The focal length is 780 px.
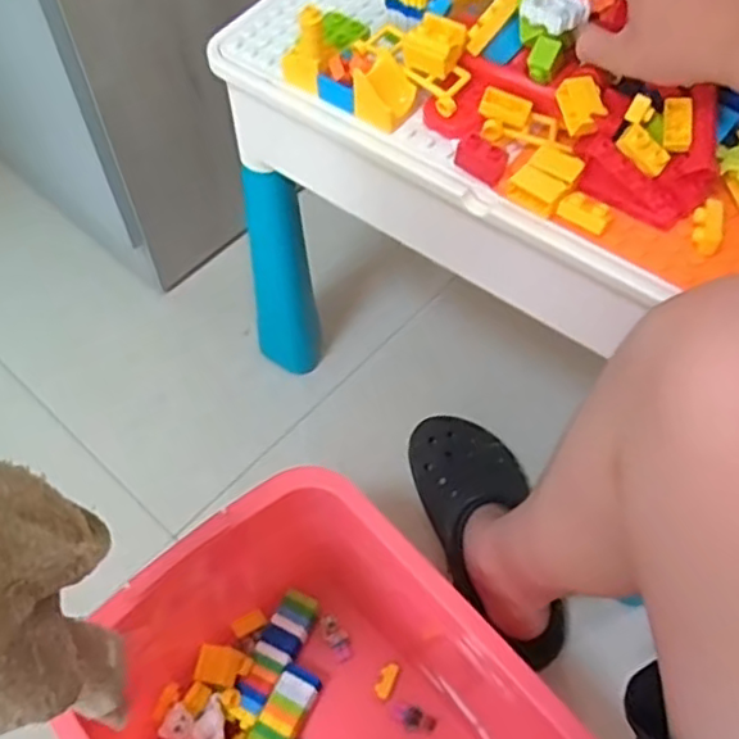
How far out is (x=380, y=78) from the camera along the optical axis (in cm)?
53.0

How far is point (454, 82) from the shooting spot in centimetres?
52.7

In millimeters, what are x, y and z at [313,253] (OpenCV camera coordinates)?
(-68, -141, 943)

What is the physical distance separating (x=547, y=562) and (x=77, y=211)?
721 mm

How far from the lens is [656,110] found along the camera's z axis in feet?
1.588

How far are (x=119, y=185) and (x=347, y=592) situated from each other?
1.575 feet

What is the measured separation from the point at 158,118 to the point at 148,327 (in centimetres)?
27.7

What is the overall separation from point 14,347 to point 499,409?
590mm

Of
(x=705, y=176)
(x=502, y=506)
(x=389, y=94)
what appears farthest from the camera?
(x=502, y=506)

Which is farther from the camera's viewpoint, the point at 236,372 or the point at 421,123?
the point at 236,372

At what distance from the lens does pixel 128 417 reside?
91.9 cm

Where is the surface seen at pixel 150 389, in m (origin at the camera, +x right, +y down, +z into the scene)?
(-0.265, 0.024, 0.943)

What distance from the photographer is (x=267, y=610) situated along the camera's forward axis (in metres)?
0.761

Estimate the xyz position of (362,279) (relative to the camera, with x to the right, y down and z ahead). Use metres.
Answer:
(-0.009, -0.111, 0.952)

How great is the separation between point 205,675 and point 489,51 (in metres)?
0.565

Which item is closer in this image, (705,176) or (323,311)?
(705,176)

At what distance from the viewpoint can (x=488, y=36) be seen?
0.515 m

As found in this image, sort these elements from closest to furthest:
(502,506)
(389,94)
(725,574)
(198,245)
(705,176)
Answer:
(725,574), (705,176), (389,94), (502,506), (198,245)

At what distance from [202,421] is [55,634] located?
581 mm

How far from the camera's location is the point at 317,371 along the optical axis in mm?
950

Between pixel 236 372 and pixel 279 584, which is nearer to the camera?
pixel 279 584

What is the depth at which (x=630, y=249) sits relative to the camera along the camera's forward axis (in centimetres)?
48.1

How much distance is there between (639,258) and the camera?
1.567ft
